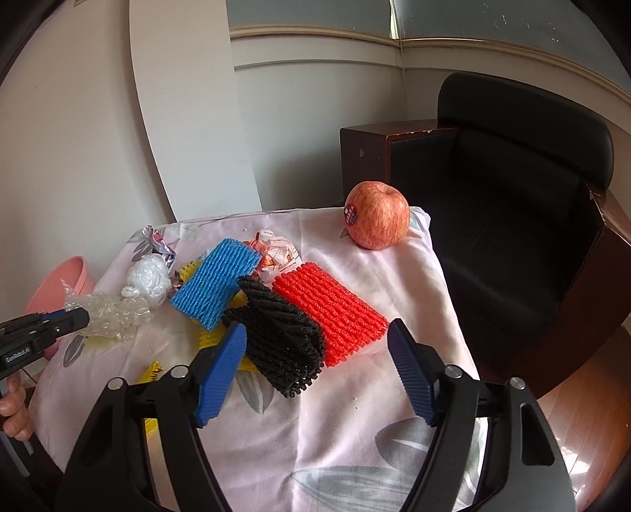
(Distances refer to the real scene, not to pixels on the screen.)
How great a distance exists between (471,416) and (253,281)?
16.7 cm

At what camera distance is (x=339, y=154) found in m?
1.119

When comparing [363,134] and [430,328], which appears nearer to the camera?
[430,328]

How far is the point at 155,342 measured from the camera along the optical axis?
20.9 cm

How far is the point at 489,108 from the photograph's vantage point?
2.006 ft

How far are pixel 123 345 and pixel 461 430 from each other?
1.029 ft

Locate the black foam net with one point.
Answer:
(280, 334)

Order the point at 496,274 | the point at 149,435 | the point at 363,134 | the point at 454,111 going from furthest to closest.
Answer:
the point at 454,111 > the point at 363,134 > the point at 496,274 > the point at 149,435

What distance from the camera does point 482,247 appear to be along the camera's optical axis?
495mm

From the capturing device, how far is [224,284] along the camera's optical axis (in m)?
0.209

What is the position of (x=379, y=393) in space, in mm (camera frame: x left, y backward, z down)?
(-47, -158, 101)

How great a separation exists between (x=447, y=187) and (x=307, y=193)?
0.643 m

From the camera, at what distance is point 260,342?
0.173 metres

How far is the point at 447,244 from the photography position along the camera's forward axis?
52.0 cm

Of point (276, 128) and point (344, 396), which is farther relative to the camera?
point (276, 128)

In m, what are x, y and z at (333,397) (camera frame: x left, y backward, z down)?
(-0.012, -0.162, 0.104)

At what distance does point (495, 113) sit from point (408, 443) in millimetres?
1026

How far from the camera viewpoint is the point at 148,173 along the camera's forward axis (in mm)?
586
